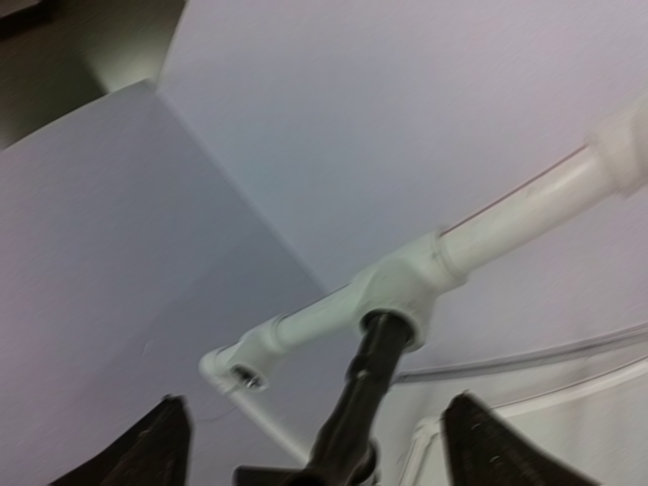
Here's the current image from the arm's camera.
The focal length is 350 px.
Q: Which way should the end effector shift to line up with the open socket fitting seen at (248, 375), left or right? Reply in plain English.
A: From what I can see, left.
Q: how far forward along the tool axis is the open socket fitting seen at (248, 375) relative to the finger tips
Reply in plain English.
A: 12.4 cm from the fingertips.
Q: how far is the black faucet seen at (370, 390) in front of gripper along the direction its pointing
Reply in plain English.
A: About 2.6 cm along the axis.
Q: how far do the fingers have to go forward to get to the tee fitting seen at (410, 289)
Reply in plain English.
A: 7.0 cm ahead.
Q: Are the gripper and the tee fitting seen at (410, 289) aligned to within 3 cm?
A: No
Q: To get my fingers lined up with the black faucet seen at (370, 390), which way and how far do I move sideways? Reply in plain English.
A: About 1.8 cm to the right.
